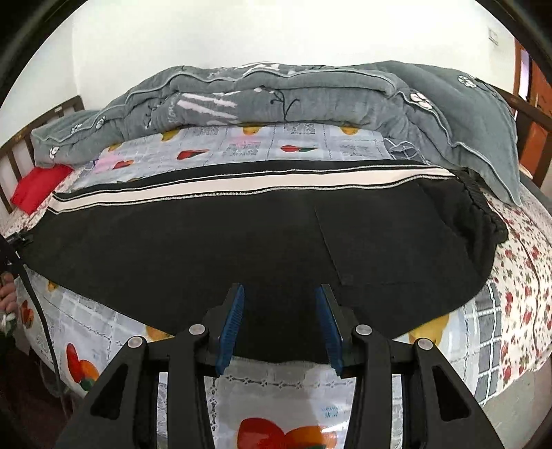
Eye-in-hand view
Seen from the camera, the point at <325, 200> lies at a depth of 26 centimetres.
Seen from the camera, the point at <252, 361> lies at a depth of 15 centimetres.
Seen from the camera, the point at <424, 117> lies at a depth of 38 centimetres.
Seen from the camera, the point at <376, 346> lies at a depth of 7 centimetres.
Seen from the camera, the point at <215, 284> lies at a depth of 19 centimetres.
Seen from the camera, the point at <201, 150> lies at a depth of 45 centimetres.
